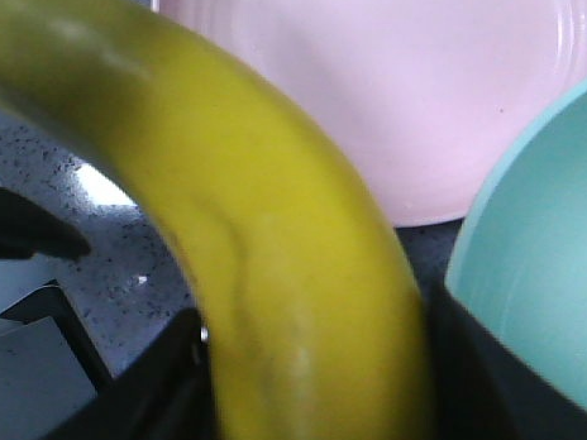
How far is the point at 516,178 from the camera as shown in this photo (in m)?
0.181

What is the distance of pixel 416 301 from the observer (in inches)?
4.21

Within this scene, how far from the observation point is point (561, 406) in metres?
0.076

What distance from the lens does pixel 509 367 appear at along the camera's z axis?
0.084m

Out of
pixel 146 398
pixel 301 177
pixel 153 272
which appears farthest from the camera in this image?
pixel 153 272

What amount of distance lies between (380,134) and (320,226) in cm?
17.5

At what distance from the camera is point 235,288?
0.327 feet

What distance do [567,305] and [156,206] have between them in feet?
0.616

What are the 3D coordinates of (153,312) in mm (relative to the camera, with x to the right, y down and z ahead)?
(-58, 38, 262)

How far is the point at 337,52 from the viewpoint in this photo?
276 mm

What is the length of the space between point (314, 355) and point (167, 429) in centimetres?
2.2

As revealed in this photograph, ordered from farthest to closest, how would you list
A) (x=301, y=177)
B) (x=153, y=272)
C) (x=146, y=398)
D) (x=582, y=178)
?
(x=153, y=272) > (x=582, y=178) > (x=301, y=177) > (x=146, y=398)

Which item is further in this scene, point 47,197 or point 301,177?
point 47,197

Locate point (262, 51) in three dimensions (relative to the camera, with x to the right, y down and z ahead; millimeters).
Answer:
(-14, -76, 277)

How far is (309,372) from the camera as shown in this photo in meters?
0.091

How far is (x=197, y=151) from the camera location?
10.8cm

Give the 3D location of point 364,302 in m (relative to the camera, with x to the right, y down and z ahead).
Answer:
(0.011, 0.013, 0.097)

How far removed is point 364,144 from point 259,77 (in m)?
0.151

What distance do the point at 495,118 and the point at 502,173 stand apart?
108mm

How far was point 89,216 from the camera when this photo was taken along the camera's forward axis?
0.886 feet

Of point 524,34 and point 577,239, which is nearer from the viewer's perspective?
point 577,239

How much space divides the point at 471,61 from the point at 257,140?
0.637 ft

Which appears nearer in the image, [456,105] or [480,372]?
[480,372]
